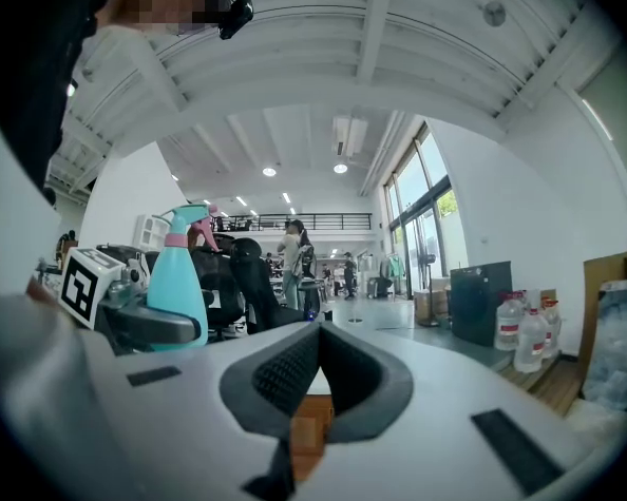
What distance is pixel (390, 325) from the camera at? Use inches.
91.9 inches

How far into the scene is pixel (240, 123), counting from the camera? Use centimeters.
419.6 centimeters

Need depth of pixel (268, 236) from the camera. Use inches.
251.9 inches

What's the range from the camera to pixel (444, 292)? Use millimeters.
2195 millimeters

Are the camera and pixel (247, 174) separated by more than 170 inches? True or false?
true

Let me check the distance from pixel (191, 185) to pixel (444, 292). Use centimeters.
988.2 centimeters

